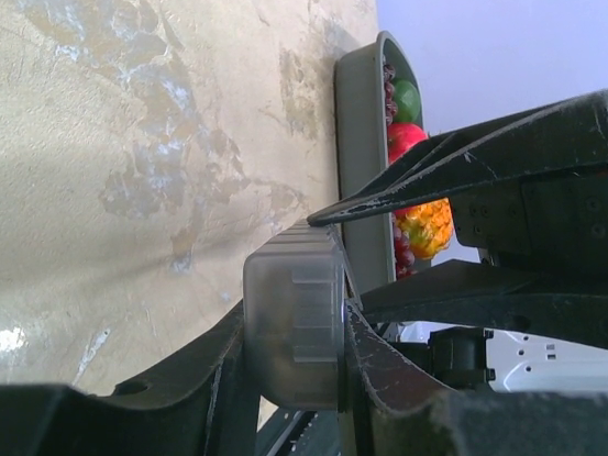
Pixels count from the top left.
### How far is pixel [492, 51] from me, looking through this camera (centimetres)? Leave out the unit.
69.4

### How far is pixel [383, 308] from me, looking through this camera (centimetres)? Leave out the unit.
18.7

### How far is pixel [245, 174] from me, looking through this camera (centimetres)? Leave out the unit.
32.2

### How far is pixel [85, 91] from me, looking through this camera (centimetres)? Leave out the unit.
20.4

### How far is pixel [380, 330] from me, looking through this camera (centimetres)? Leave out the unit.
59.8

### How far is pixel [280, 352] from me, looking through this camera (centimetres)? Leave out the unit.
10.1

